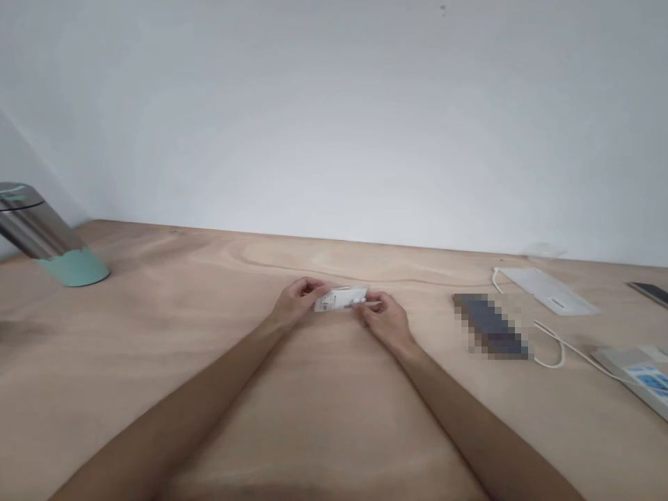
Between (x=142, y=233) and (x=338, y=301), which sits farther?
(x=142, y=233)

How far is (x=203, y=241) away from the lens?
0.56m

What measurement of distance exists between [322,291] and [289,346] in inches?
4.89

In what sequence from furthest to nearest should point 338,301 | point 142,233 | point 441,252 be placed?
point 441,252, point 142,233, point 338,301

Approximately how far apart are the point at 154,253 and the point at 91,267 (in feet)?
0.34

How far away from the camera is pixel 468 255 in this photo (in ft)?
2.36

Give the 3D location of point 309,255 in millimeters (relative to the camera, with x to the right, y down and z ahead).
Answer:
(-63, 16, 574)

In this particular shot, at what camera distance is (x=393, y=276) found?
0.55 m

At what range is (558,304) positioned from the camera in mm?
545

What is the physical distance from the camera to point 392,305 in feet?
1.23

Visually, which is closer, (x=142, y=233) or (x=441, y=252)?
(x=142, y=233)

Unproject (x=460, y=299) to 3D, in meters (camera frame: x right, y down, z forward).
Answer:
(0.295, 0.151, 0.511)

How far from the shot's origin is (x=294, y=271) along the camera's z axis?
51.5cm

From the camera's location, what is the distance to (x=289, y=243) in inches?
23.87

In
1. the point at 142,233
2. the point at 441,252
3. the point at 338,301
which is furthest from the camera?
the point at 441,252

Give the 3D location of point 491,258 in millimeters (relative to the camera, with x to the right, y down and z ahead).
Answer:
(508, 33, 712)

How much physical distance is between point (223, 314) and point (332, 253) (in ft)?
1.03

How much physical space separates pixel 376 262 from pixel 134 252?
1.886ft

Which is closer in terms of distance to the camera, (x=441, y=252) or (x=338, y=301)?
(x=338, y=301)

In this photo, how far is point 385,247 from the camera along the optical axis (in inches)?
27.22

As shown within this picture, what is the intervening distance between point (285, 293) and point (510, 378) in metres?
0.40

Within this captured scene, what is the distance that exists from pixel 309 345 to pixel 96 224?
718mm

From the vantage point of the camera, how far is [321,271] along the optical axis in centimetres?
52.8
